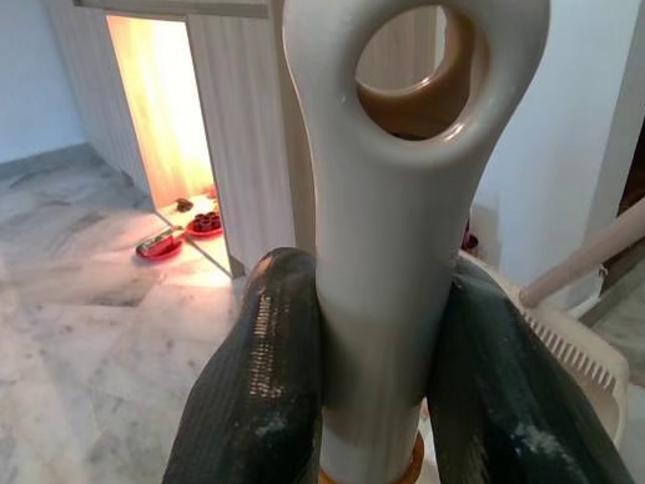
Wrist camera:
> Is the spot at pixel <109, 382> farther from the camera than the spot at pixel <473, 349>, or is it the other way around?
the spot at pixel <109, 382>
> Give me the depth of the spot at pixel <346, 70>.
roughly 6.1cm
> Estimate how far the spot at pixel <346, 70> lies from the spot at pixel <241, 110> in the physical scene.
roughly 109.3cm
> Give the depth of the spot at pixel <253, 134> relative to the camera.
roughly 110.2cm
